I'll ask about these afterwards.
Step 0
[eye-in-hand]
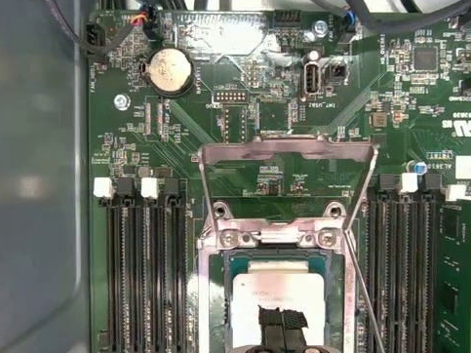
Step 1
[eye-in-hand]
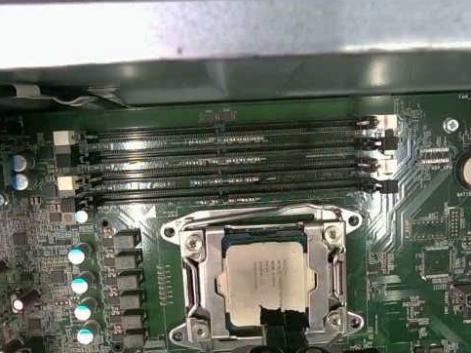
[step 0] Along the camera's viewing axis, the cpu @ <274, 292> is 18.0 cm out.
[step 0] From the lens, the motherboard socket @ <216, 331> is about 18.8 cm away.
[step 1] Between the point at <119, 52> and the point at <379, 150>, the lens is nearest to the point at <119, 52>.
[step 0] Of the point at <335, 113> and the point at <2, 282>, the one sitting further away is the point at <335, 113>.
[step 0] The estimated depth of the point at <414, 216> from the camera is 18.2 cm.
